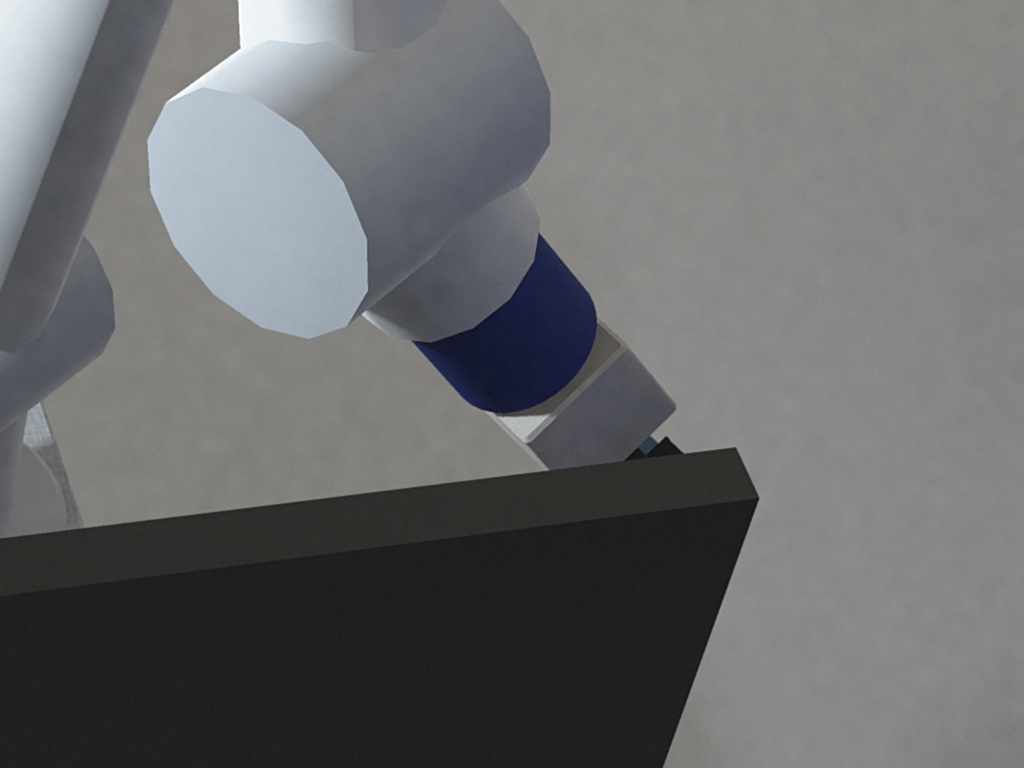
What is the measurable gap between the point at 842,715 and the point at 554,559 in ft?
5.896

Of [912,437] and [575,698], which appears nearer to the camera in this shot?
[575,698]

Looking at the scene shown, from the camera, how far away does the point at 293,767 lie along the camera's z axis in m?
1.253

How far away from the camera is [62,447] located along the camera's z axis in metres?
3.018

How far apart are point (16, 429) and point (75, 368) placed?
0.126 ft

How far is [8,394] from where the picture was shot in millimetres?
1751

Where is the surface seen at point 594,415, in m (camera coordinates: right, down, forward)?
(0.029, 0.011, 1.470)

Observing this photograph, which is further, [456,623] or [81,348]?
[81,348]

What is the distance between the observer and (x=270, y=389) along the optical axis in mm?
3096

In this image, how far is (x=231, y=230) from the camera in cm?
136.3

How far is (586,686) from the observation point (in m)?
1.270

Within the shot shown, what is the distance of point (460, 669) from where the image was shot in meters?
1.242

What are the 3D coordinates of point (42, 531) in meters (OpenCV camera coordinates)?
(-0.209, 0.066, 1.864)

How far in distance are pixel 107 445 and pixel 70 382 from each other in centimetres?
6.5

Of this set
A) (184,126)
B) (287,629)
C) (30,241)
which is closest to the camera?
(287,629)

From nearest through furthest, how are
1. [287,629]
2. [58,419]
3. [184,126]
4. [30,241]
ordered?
[287,629] → [184,126] → [30,241] → [58,419]

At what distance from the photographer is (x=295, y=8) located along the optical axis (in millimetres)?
1348

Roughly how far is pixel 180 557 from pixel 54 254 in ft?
1.799

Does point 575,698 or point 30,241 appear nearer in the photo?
point 575,698

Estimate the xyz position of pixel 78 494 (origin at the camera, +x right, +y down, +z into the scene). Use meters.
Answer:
(-0.309, 0.079, 2.991)

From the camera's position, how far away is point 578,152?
10.938 feet

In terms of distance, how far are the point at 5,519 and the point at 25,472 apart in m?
0.039
